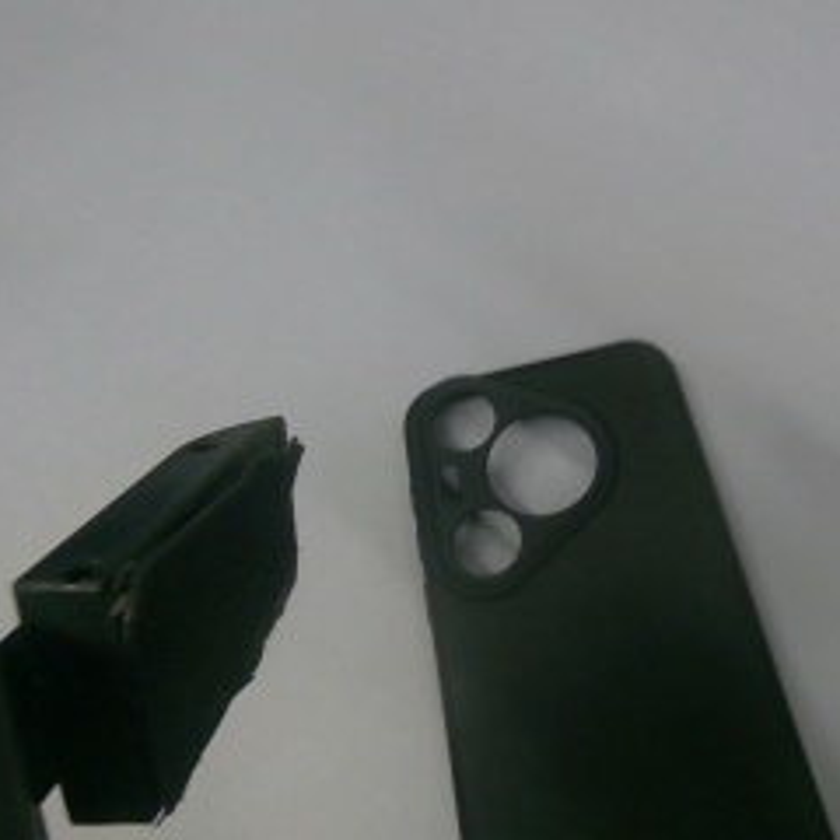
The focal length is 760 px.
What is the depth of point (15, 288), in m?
0.268
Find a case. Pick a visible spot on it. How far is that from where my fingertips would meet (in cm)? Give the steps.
Where the fingertips would meet: pixel (594, 462), depth: about 11.2 cm
Case: pixel (600, 614), depth: about 17.9 cm
Ahead = object depth - fingertip depth = 17.9 - 11.2 = 6.7 cm
Right of the fingertips: about 0.7 cm
Down from the fingertips: about 4.0 cm
Straight-line distance = sqrt(ahead^2 + right^2 + down^2) = sqrt(6.7^2 + 0.7^2 + 4.0^2) = 7.8 cm
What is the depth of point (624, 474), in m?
0.194
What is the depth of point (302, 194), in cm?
27.0
